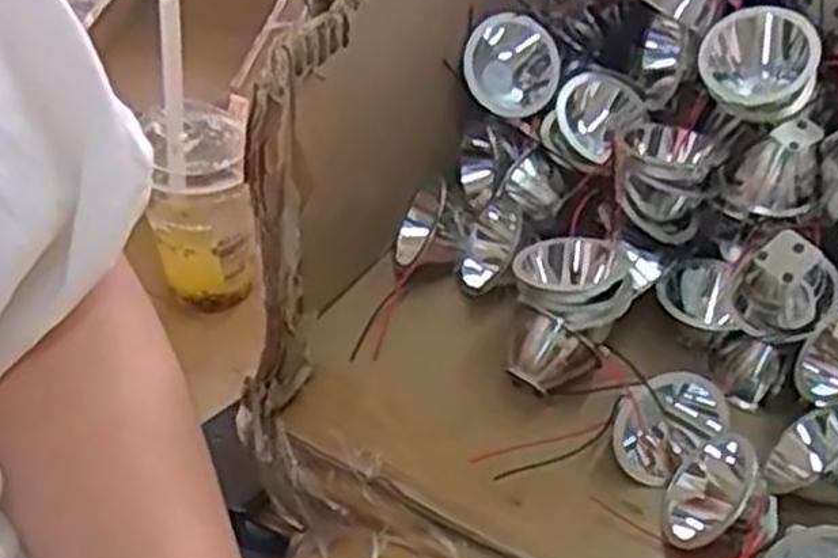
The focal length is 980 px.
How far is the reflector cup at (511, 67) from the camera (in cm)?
44.6
